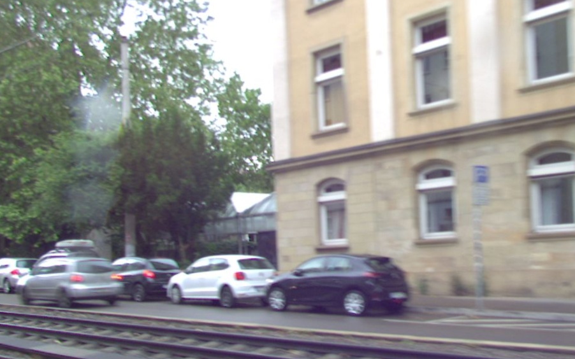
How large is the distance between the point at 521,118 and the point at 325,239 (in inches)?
307

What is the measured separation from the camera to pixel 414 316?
15164 millimetres

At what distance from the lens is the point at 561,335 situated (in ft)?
37.1

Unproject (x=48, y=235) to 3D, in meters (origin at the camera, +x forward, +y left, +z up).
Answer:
(33.87, 12.21, -2.86)

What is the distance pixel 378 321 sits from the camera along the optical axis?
14686mm

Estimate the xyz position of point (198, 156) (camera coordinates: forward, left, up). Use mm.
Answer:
(27347, 3672, 907)

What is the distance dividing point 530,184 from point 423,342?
730 centimetres

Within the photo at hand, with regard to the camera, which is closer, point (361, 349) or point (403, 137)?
point (361, 349)

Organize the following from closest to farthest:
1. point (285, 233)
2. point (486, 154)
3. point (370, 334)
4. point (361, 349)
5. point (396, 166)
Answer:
point (361, 349) < point (370, 334) < point (486, 154) < point (396, 166) < point (285, 233)

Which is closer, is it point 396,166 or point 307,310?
point 307,310

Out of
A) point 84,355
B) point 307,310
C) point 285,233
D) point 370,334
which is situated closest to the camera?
point 84,355

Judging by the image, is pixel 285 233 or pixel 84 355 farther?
pixel 285 233

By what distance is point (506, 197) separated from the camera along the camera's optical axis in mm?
16561

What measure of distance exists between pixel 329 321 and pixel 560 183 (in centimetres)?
684

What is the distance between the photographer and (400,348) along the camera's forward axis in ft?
31.1

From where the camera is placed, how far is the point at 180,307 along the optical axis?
19.1 m

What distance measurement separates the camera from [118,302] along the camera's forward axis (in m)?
17.8

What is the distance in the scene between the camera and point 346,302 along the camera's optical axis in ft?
47.7

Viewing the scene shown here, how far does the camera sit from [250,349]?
33.8 feet

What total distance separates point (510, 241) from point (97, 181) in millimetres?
19522

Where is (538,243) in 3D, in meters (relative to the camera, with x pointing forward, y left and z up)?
(15.77, -6.47, -1.57)

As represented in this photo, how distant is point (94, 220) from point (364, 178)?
50.8 ft

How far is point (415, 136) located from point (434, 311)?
5.71 metres
